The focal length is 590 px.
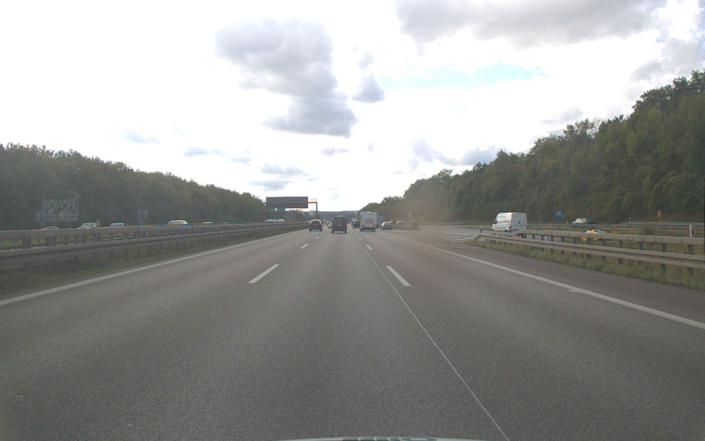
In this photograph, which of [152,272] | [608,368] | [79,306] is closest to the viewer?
[608,368]

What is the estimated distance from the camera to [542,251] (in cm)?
2607

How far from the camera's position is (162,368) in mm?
6116

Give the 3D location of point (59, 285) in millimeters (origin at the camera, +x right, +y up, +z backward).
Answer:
(-6775, -1488, -13453)

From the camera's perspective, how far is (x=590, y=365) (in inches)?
253

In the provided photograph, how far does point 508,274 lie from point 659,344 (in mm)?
10059

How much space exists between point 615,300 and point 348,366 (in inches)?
299

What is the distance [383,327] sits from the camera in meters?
8.56

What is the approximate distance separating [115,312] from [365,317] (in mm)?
4064

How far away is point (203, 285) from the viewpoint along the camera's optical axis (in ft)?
45.0

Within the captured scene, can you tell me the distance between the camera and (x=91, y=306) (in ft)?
33.7

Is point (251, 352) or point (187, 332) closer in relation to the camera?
point (251, 352)

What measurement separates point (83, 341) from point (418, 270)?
12407 mm

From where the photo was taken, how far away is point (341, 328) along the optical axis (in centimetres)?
851

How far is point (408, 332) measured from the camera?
8.28 metres

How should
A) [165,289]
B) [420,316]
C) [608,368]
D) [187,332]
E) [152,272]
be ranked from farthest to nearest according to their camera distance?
[152,272] > [165,289] > [420,316] > [187,332] > [608,368]

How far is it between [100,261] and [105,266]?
1438mm

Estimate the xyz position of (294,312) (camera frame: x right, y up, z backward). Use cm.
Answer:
(-107, -154, -998)

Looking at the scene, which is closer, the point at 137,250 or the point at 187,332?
the point at 187,332

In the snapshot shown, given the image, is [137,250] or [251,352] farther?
[137,250]

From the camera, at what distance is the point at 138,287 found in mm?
13327

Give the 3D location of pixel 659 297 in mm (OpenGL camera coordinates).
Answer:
(6339, -1605, -12479)

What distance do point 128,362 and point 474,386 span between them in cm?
362
